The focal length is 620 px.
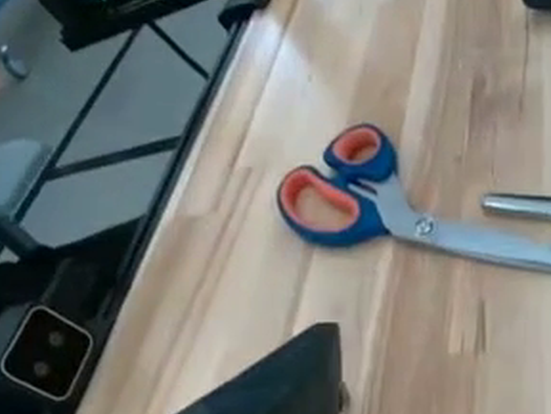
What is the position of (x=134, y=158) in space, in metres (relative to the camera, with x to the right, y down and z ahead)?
(-0.486, -0.172, 2.397)

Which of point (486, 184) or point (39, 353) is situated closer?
point (486, 184)

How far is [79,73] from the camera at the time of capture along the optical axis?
10.565 ft

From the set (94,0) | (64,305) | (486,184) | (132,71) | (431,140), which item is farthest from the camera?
(132,71)

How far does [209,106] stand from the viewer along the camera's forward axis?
535 millimetres

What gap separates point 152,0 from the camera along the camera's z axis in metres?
0.71

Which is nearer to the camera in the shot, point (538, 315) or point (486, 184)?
point (538, 315)

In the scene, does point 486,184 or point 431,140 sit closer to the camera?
point 486,184

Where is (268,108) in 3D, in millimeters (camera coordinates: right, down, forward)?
(-2, -74, 482)

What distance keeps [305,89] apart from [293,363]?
400 mm

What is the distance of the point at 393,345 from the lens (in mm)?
284

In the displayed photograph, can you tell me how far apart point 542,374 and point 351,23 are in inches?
13.46

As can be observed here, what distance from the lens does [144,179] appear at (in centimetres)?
226.6

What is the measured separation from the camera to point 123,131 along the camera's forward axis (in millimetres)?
2594

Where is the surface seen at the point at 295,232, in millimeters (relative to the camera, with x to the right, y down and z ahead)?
(13, 15, 373)

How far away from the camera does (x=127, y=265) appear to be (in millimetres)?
447

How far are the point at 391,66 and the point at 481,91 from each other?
85 millimetres

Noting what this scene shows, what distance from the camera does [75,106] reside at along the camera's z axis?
116.96 inches

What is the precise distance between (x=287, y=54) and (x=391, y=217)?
0.24 m

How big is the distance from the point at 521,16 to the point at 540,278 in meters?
0.21

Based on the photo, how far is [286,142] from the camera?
0.44m

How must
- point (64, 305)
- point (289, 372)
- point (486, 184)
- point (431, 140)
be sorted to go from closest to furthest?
point (289, 372)
point (486, 184)
point (431, 140)
point (64, 305)

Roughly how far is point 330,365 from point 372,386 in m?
0.20
